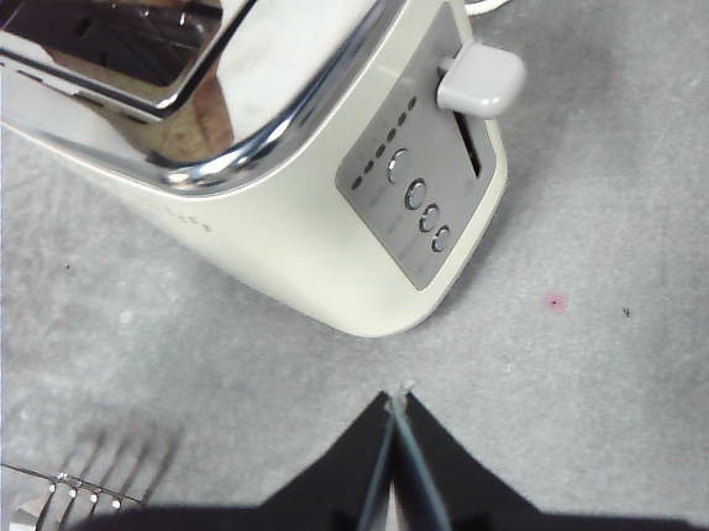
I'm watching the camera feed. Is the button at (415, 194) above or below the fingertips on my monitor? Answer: Above
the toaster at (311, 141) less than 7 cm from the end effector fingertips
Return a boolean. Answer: False
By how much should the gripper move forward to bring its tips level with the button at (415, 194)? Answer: About 12.3 cm
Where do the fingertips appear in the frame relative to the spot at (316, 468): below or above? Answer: Above
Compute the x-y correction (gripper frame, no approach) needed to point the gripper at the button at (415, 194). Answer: Right 0.5 cm, up 2.6 cm
